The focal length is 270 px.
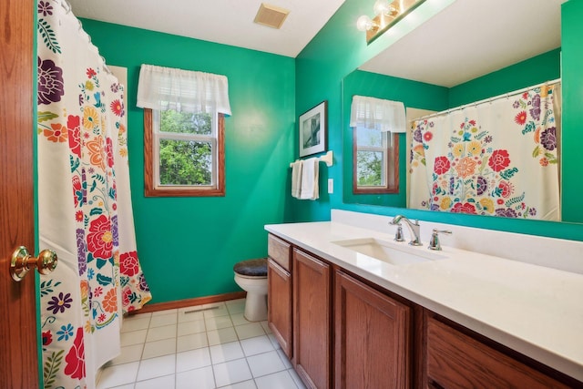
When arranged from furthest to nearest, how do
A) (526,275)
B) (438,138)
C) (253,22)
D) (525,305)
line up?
(253,22) > (438,138) > (526,275) > (525,305)

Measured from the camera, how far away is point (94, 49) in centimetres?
154

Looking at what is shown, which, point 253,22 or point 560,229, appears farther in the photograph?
point 253,22

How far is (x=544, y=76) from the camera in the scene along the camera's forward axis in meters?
0.89

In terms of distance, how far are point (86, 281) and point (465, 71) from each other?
194 cm

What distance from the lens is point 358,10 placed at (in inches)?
69.7

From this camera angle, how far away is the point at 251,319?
84.1 inches

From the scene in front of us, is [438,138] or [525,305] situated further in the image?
[438,138]

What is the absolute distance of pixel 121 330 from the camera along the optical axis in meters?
2.01

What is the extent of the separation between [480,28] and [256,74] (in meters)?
1.93

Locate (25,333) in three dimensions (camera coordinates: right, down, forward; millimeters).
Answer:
(-586, 306, 588)

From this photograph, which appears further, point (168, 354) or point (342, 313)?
point (168, 354)

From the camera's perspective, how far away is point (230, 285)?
2529 millimetres

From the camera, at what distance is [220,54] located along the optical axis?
2.45 meters

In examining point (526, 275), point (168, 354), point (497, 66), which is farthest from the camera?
point (168, 354)

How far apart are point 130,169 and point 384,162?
1.99 m

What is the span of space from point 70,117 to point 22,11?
72cm

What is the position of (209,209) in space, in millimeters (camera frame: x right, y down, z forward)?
(-753, 133, 2441)

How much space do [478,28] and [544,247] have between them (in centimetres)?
86

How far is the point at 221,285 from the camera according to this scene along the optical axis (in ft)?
8.20

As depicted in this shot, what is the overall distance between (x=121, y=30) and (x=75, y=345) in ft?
7.51

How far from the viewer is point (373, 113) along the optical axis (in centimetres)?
164

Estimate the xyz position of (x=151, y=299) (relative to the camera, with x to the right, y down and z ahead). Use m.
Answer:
(-1.19, 0.89, 2.27)
